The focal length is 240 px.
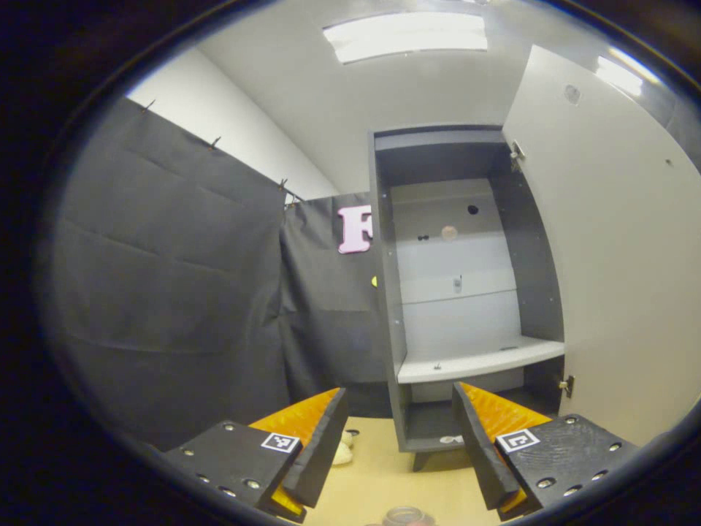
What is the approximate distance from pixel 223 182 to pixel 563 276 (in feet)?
4.670

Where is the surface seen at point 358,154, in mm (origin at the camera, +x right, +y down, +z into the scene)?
(42, -1511, 2599)

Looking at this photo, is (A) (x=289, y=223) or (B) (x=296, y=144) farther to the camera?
(B) (x=296, y=144)

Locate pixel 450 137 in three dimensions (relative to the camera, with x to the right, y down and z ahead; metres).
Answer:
(0.260, -0.402, 0.519)

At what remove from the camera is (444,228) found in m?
0.711

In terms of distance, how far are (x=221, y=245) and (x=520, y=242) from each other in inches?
46.38

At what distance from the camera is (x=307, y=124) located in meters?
2.100

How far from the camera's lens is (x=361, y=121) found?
6.749 ft

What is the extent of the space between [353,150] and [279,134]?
92.6cm

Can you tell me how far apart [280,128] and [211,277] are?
2.145 m

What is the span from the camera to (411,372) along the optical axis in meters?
0.400

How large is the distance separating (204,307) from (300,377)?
0.600m

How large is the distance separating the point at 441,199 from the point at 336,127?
6.779 ft

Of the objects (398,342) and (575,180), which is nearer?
(575,180)

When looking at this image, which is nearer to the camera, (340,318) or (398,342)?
(398,342)

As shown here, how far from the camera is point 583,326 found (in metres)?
0.238

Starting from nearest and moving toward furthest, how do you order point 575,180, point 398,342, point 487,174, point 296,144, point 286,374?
point 575,180, point 398,342, point 487,174, point 286,374, point 296,144

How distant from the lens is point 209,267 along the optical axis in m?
0.903

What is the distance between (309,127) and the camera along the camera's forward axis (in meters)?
2.146

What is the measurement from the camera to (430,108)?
1.752m

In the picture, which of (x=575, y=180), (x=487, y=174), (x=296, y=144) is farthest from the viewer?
(x=296, y=144)

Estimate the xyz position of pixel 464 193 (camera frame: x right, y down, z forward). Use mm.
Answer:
(391, -283, 720)

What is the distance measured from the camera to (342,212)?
1.384 m
